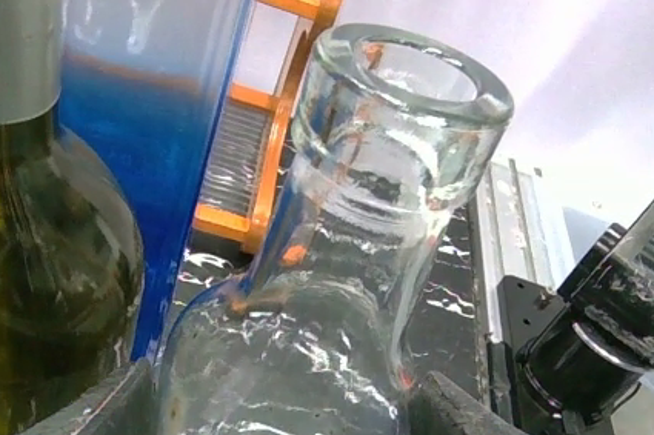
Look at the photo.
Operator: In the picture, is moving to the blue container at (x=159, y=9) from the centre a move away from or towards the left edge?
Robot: towards
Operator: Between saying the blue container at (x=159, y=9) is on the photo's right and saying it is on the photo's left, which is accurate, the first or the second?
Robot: the second
